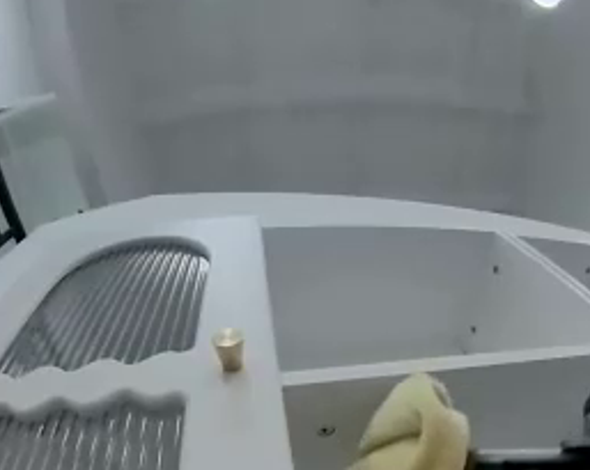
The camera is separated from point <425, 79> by 3.6 meters.
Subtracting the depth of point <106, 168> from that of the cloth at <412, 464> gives -3.3 meters.
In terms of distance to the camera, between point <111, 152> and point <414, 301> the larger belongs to point <111, 152>.
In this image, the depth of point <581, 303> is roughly 0.4 meters.
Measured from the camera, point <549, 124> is 3.8 meters away.
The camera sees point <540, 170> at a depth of 4.0 meters.
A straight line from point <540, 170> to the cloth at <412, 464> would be 5.0 meters long.
